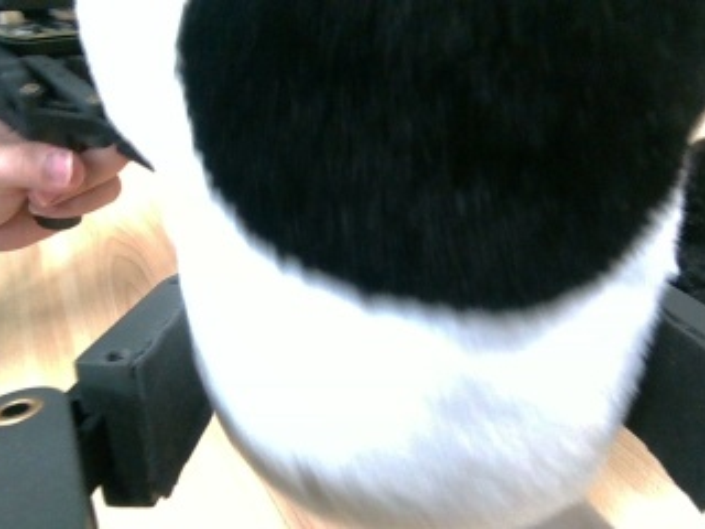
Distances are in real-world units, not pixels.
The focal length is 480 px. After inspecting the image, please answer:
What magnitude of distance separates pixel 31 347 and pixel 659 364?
36.5 centimetres

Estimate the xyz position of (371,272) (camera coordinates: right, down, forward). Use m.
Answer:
(0.003, 0.001, 0.071)

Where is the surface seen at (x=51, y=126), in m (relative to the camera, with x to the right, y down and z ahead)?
(-0.124, -0.057, 0.201)

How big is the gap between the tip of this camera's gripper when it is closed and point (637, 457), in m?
0.127

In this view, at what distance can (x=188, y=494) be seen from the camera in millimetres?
219

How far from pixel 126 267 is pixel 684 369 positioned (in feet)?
1.162

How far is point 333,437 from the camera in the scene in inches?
3.30

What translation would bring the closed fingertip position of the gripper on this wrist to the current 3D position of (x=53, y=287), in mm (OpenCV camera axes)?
(-236, 11, 253)

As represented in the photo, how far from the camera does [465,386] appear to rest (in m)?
0.076

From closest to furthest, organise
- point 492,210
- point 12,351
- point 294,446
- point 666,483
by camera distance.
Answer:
point 492,210
point 294,446
point 666,483
point 12,351

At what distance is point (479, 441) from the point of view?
8.0 centimetres

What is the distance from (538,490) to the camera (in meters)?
0.085

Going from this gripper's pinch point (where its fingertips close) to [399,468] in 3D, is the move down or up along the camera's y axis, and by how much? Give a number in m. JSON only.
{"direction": "down", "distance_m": 0.029}

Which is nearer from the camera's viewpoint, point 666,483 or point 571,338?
point 571,338

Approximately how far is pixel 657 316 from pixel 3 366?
1.233ft

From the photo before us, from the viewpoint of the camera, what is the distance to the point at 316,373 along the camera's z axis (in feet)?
0.265

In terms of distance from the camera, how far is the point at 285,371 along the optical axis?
8.3 cm

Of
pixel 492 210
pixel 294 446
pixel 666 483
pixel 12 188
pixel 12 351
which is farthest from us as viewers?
pixel 12 351

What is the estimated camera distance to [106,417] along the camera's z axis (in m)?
0.068

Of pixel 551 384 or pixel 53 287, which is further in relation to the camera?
pixel 53 287

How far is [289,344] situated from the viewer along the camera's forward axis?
0.081 m

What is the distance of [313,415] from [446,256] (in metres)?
0.037

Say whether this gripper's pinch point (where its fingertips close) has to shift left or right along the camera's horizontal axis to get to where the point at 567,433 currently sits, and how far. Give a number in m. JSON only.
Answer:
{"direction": "right", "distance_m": 0.025}

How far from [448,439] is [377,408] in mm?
13

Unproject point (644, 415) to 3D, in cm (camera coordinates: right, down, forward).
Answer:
(4.9, 2.5, 7.8)

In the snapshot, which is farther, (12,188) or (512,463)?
(12,188)
